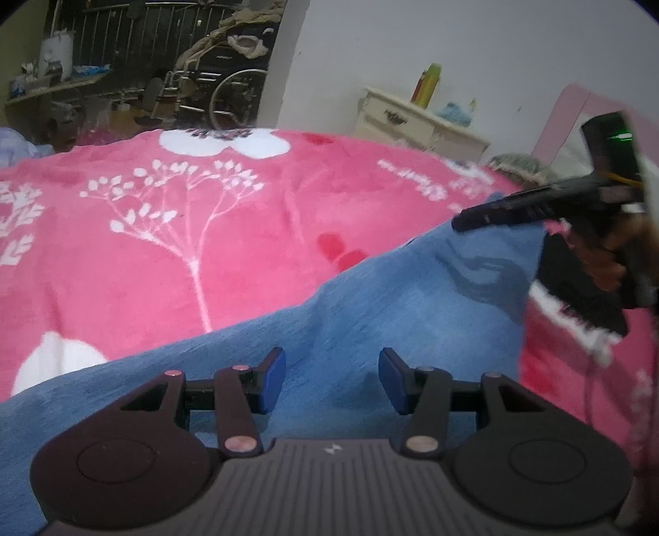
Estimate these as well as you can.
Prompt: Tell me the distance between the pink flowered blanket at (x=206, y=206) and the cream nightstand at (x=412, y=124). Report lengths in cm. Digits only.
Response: 119.7

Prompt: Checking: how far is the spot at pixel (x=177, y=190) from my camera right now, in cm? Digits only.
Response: 27.5

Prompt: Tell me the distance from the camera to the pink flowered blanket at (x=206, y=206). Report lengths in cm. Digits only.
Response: 27.0

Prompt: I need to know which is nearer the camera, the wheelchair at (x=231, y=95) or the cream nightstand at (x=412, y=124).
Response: cream nightstand

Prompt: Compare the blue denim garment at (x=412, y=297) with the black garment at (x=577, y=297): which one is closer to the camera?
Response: blue denim garment

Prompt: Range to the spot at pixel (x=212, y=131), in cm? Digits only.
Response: 39.9

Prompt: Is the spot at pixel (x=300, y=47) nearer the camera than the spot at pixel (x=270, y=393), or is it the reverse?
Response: spot at pixel (x=270, y=393)

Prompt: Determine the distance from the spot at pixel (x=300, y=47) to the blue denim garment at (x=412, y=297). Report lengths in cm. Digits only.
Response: 141.6

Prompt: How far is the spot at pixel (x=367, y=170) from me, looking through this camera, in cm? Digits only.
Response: 45.7

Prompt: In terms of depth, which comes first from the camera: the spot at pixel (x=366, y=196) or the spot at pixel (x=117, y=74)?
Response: spot at pixel (x=366, y=196)

